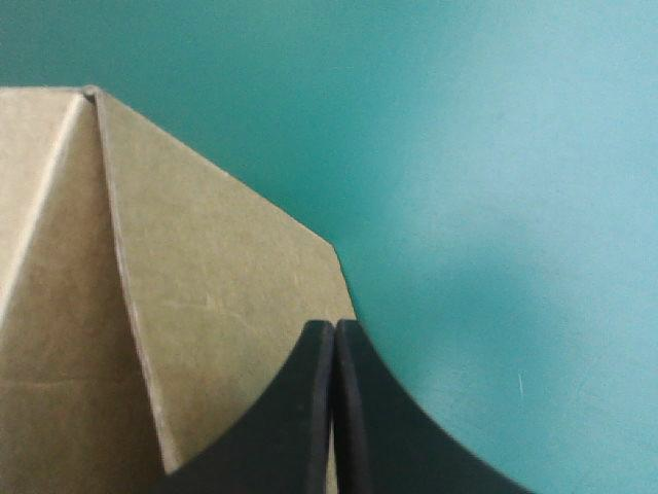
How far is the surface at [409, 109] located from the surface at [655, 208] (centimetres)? about 12 cm
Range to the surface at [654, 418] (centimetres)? about 23 cm
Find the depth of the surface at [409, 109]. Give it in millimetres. about 271 mm
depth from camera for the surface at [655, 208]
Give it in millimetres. about 232 mm
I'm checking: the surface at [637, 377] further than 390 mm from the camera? no
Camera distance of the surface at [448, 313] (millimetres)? about 259 mm
